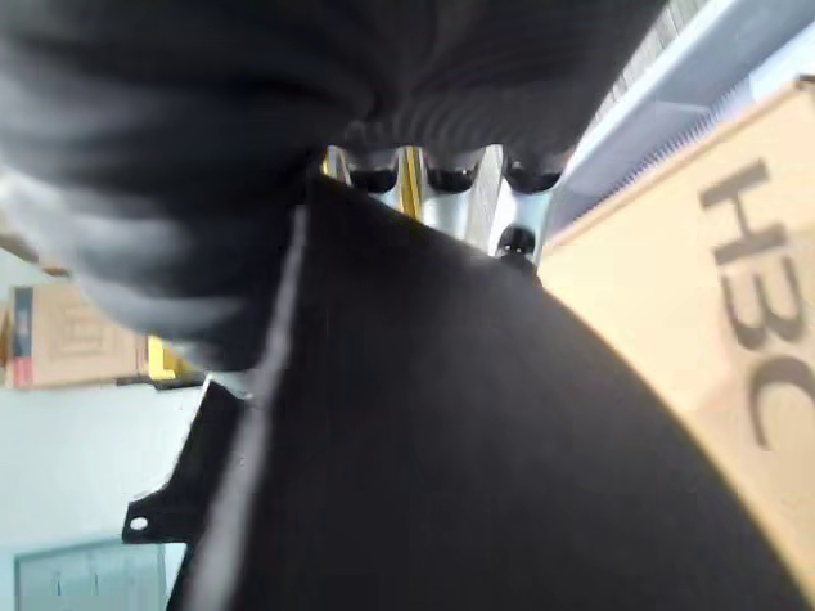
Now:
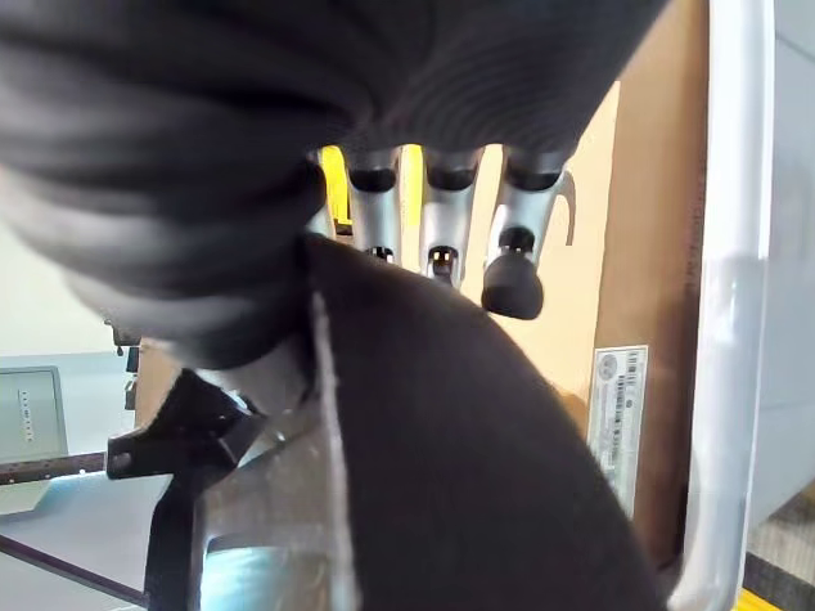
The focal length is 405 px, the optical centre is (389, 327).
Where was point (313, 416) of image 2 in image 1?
on the gripper
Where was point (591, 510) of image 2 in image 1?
on the gripper
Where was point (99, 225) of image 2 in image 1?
on the gripper
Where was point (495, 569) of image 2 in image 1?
on the gripper
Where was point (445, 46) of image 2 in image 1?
on the gripper
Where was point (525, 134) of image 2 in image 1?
on the gripper
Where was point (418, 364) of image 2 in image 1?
moved
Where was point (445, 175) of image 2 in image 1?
on the gripper
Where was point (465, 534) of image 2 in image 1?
on the gripper
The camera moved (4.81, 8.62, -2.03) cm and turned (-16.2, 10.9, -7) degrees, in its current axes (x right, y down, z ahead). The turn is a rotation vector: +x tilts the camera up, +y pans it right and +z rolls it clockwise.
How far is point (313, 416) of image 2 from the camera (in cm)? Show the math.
In image 1: it moves with the camera, so can't triangulate
Estimated depth ~ 6.6 cm
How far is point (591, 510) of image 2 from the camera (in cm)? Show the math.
In image 1: it moves with the camera, so can't triangulate
Estimated depth ~ 5.9 cm
